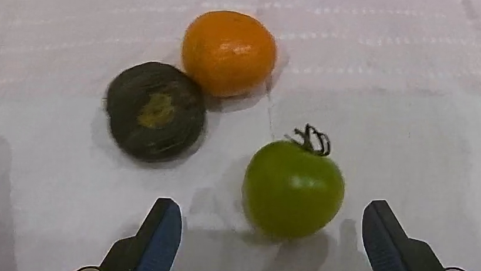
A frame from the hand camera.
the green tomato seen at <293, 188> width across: 3.6 cm
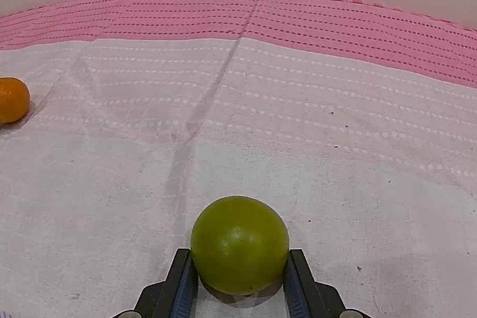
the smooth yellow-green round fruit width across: 3.5 cm
